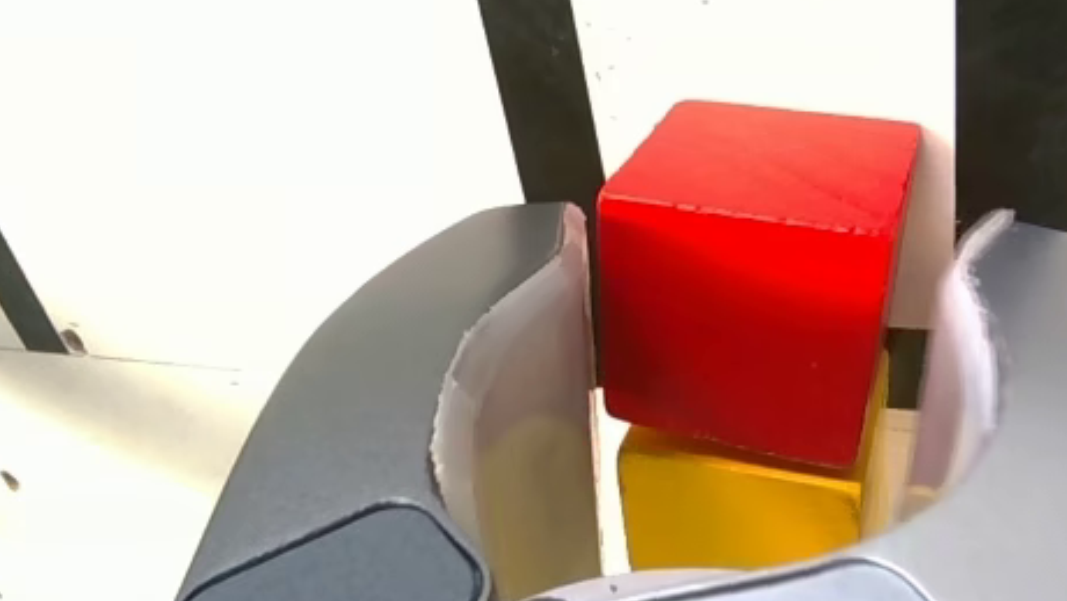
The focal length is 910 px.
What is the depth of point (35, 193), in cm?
24.1
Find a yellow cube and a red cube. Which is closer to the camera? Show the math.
Yellow cube: at (703, 504), depth: about 14.0 cm
Red cube: at (750, 226), depth: about 11.8 cm
Compare the depths: 11.8 < 14.0
Answer: red cube
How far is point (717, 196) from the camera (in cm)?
12.2
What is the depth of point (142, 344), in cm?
25.7
